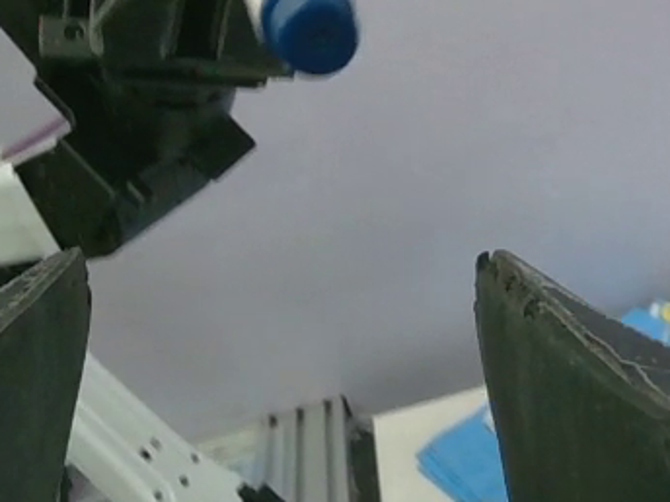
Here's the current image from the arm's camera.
Prompt: Guess how far the point at [343, 115] is from the lens. No need to be exact.
Response: approx. 76 cm

Prompt: For this image, determine the depth of the point at [534, 179]. No need to be exact.
Response: approx. 79 cm

Prompt: How far does the point at [125, 462] lie from the point of view of this shot? No need to be exact.
Response: approx. 53 cm

Prompt: I need the depth offset of the point at [287, 285] relative to the point at [538, 430], please. No need to be exact.
Response: approx. 72 cm

Prompt: depth of the point at [493, 141]
No need to be exact.
Response: approx. 77 cm

Prompt: How far off is the point at [287, 487] from whoever took this picture? No need to be exact.
Response: approx. 79 cm

Prompt: Could you work out the distance between the point at [287, 487] and the point at [538, 430]? No need to be exact.
Response: approx. 70 cm

